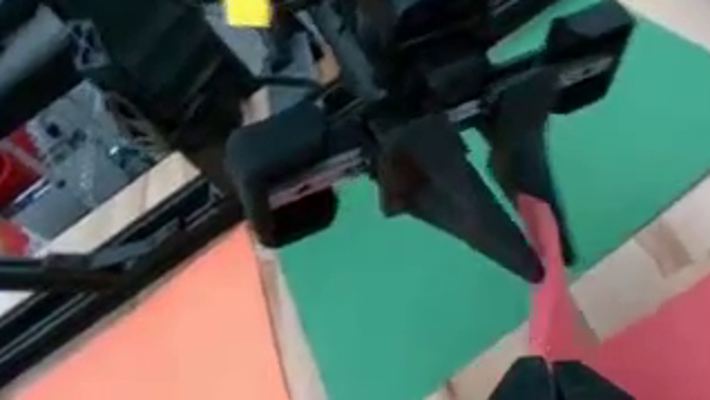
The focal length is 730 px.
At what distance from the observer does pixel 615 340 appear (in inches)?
13.01

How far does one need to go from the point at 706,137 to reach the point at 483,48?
0.516ft

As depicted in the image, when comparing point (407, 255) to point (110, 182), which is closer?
point (407, 255)

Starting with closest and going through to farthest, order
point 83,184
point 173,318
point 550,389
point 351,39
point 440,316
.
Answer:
point 550,389 → point 351,39 → point 440,316 → point 173,318 → point 83,184

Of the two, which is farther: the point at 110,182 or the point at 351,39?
the point at 110,182

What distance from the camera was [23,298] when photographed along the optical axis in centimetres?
71.6

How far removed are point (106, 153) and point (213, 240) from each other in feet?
6.794

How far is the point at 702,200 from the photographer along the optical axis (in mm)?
353

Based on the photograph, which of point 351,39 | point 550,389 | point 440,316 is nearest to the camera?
point 550,389

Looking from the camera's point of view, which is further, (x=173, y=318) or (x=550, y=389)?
(x=173, y=318)

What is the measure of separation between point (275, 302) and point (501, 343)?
0.195 meters

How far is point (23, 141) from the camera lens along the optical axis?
240.0cm

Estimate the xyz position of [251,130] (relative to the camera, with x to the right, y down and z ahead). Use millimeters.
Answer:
(-37, -25, 286)

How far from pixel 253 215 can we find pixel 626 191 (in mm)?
212

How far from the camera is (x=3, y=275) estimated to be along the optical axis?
629 millimetres

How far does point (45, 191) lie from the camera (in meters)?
2.368

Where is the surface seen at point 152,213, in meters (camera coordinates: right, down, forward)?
(-0.173, 0.014, 0.683)

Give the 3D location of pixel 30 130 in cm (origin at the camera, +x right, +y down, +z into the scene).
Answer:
(-96.8, -20.1, 244.4)

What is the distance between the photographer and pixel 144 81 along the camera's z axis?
53.2 cm

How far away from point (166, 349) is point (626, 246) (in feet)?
1.159

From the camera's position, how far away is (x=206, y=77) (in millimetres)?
570

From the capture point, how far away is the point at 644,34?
0.468 metres

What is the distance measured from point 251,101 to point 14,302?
0.320m
